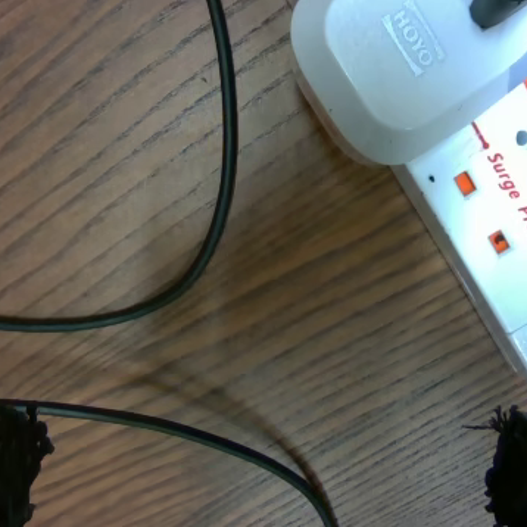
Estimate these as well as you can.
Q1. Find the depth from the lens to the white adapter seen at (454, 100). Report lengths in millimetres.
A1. 112

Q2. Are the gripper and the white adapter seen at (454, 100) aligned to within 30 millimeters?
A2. no

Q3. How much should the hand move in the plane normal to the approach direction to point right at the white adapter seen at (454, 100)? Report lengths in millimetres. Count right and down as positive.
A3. 43, -59

